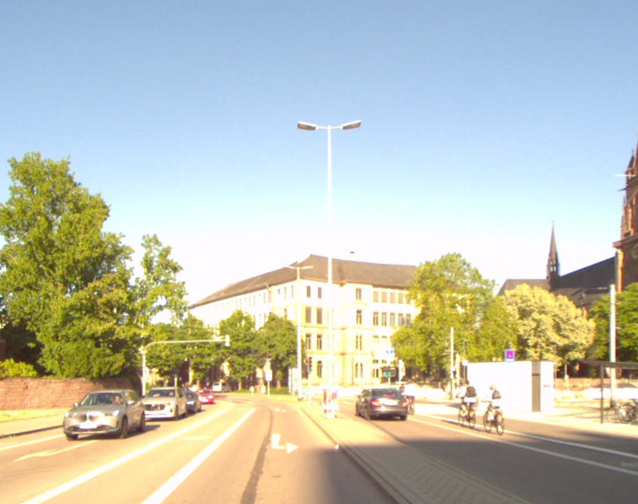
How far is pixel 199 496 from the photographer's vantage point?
733cm

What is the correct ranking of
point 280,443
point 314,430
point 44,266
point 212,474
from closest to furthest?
1. point 212,474
2. point 280,443
3. point 314,430
4. point 44,266

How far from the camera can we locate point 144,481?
28.5 ft

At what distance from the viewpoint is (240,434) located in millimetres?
16910

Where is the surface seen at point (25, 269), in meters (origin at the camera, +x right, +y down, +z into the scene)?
(-26.50, 1.51, 46.26)

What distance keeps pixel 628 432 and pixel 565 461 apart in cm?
791

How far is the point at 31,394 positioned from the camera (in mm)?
34006

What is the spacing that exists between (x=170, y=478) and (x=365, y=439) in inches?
241

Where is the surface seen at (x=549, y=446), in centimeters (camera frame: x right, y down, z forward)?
(607, 514, 1357)

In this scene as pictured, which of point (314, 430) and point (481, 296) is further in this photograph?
point (481, 296)

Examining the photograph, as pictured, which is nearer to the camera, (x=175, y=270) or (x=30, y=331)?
(x=175, y=270)

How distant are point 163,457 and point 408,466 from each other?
6177 millimetres

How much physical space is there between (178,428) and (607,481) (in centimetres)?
1576

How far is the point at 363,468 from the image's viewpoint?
344 inches

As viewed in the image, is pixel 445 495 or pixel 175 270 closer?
pixel 445 495

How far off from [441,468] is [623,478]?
3151 mm

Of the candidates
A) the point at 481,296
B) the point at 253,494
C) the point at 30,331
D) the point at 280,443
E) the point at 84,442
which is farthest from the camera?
the point at 481,296

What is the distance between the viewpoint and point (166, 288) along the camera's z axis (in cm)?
4820

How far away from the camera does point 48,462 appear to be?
36.6ft

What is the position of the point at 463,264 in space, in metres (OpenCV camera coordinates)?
(20.86, 2.43, 80.99)

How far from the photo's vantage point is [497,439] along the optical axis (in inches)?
599

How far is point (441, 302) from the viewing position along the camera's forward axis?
77.8 meters

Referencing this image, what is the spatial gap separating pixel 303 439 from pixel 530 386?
58.7 feet
